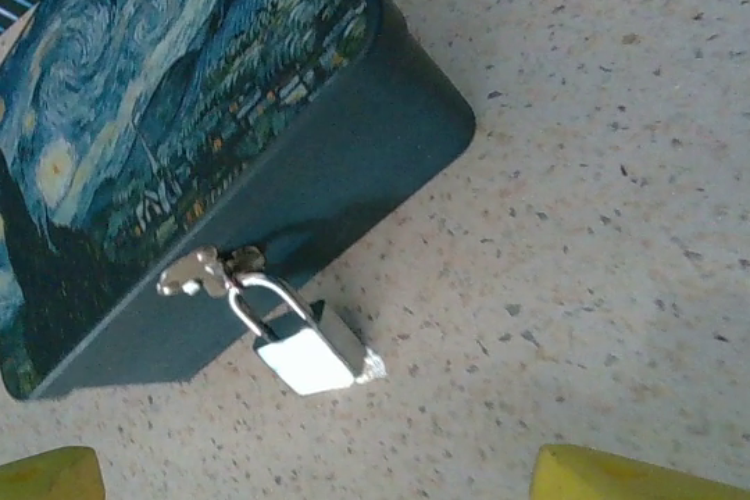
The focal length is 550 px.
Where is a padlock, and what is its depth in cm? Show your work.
Position in the image: (310, 349)
Edge pixels: (264, 362), (324, 302)
Span in pixels = √((324 - 264)² + (362 - 302)²) = 85 px
Actual span ≈ 3.0 cm
Distance from the camera = focal length · actual span / span in pixels = 550 · 3.0 / 85 = 19.4 cm
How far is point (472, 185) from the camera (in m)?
0.18
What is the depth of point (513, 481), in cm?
16.1
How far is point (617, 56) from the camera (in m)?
0.16
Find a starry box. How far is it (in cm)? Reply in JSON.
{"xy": [217, 89], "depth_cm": 14.4}
